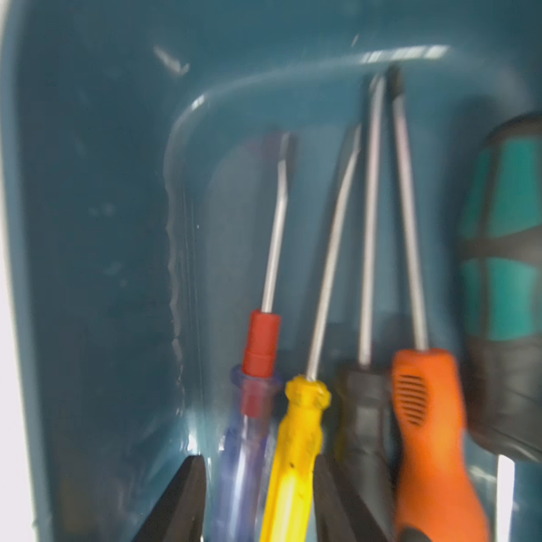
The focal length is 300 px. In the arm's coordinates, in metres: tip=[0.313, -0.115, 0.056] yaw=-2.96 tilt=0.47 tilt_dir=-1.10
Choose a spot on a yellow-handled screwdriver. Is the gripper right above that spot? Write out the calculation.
Yellow-handled screwdriver: pixel (298, 450)
Spot straight below the gripper: (253, 415)
Offset right in the picture ≈ 0.018 m
Offset up in the picture ≈ -0.009 m
Picture right, in the arm's axes = (cos(yaw), sin(yaw)) = (cos(-2.96), sin(-2.96)) = (-0.984, -0.181)
Picture up, in the arm's axes = (-sin(yaw), cos(yaw)) = (0.181, -0.984)
Move = offset right × picture right + offset up × picture up = 0.018 × (-0.984, -0.181) + (-0.009) × (0.181, -0.984) = (-0.019, 0.006) m
Target = tip + move = (0.313, -0.115) + (-0.019, 0.006) = (0.294, -0.109) m
Distance to move = √((-0.019)² + 0.006²) = 0.01992 m
Lined up (within 0.02 m)? 0.01992 < 0.02, so yes
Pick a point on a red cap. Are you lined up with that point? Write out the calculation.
Red cap: pixel (257, 346)
Spot straight below the gripper: (253, 415)
Offset right in the picture ≈ 0.002 m
Offset up in the picture ≈ 0.028 m
Picture right, in the arm's axes = (cos(yaw), sin(yaw)) = (cos(-2.96), sin(-2.96)) = (-0.984, -0.181)
Picture up, in the arm's axes = (-sin(yaw), cos(yaw)) = (0.181, -0.984)
Move = offset right × picture right + offset up × picture up = 0.002 × (-0.984, -0.181) + 0.028 × (0.181, -0.984) = (0.003, -0.028) m
Target = tip + move = (0.313, -0.115) + (0.003, -0.028) = (0.316, -0.143) m
Distance to move = √(0.003² + (-0.028)²) = 0.028 m
Lined up (within 0.02 m)? 0.028 ≥ 0.02, so no
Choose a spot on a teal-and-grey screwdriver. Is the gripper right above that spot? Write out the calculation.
Teal-and-grey screwdriver: pixel (521, 263)
Spot straight below the gripper: (253, 415)
Offset right in the picture ≈ 0.082 m
Offset up in the picture ≈ 0.057 m
Picture right, in the arm's axes = (cos(yaw), sin(yaw)) = (cos(-2.96), sin(-2.96)) = (-0.984, -0.181)
Picture up, in the arm's axes = (-sin(yaw), cos(yaw)) = (0.181, -0.984)
Move = offset right × picture right + offset up × picture up = 0.082 × (-0.984, -0.181) + 0.057 × (0.181, -0.984) = (-0.070, -0.071) m
Target = tip + move = (0.313, -0.115) + (-0.070, -0.071) = (0.243, -0.186) m
Distance to move = √((-0.070)² + (-0.071)²) = 0.100 m
Lined up (within 0.02 m)? 0.100 ≥ 0.02, so no
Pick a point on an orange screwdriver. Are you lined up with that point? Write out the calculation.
Orange screwdriver: pixel (427, 423)
Spot straight below the gripper: (253, 415)
Offset right in the picture ≈ 0.060 m
Offset up in the picture ≈ 0.007 m (measured in the arm's xy plane; from this camera angle, the point appears below the landing spot)
Picture right, in the arm's axes = (cos(yaw), sin(yaw)) = (cos(-2.96), sin(-2.96)) = (-0.984, -0.181)
Picture up, in the arm's axes = (-sin(yaw), cos(yaw)) = (0.181, -0.984)
Move = offset right × picture right + offset up × picture up = 0.060 × (-0.984, -0.181) + 0.007 × (0.181, -0.984) = (-0.058, -0.018) m
Target = tip + move = (0.313, -0.115) + (-0.058, -0.018) = (0.255, -0.133) m
Distance to move = √((-0.058)² + (-0.018)²) = 0.061 m
Lined up (within 0.02 m)? 0.061 ≥ 0.02, so no
